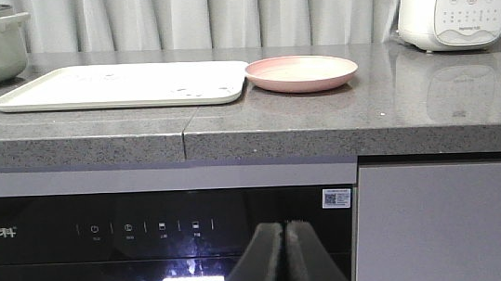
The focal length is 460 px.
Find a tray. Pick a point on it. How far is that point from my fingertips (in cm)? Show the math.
Where the fingertips would meet: at (284, 257), depth ≈ 12.0 cm
Tray: at (55, 94), depth ≈ 76.7 cm
Ahead = object depth − fingertip depth = 76.7 − 12.0 = 64.7 cm
Right of the fingertips ≈ -37.8 cm
Down from the fingertips ≈ -11.0 cm
Distance = √(ahead² + right² + down²) = √(64.7² + (-37.8)² + (-11.0)²) = 75.7 cm
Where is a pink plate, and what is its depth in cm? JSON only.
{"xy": [286, 73], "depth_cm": 84.6}
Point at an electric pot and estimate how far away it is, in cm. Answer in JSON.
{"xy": [7, 54], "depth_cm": 84.3}
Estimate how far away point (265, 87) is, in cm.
74.4
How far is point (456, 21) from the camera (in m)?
0.952
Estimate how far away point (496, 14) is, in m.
0.954
